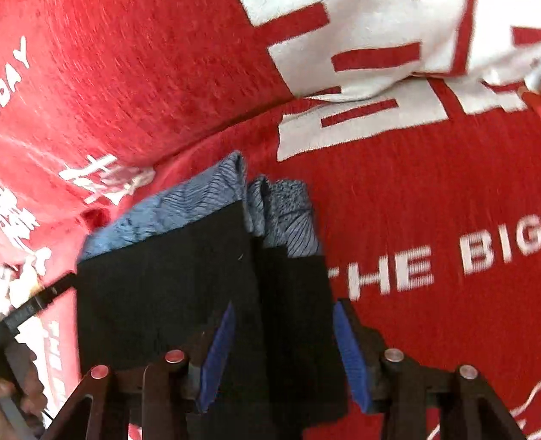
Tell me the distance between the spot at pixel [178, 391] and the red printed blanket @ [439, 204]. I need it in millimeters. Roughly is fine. 194
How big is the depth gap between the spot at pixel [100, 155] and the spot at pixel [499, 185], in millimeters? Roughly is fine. 122
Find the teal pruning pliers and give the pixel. Not in the image.
